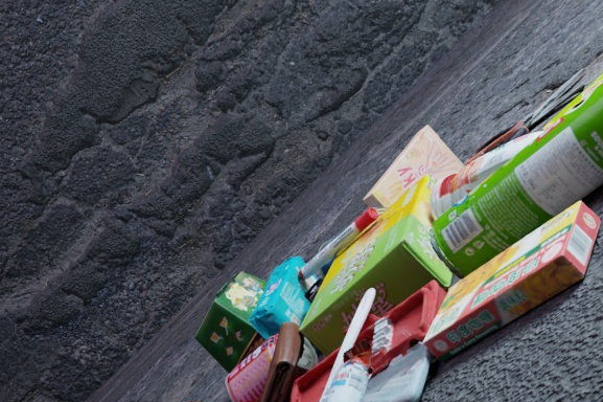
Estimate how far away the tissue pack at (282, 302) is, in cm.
118.4
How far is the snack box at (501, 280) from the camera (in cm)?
76.2
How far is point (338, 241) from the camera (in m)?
1.131
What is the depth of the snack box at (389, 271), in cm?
104.6
